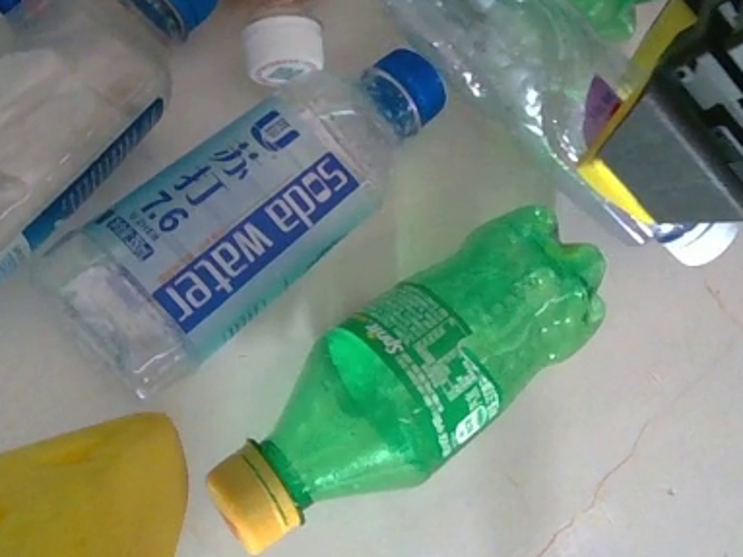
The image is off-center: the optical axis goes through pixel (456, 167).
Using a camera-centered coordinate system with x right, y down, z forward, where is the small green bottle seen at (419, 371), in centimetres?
(-1.2, 6.7, 25.1)
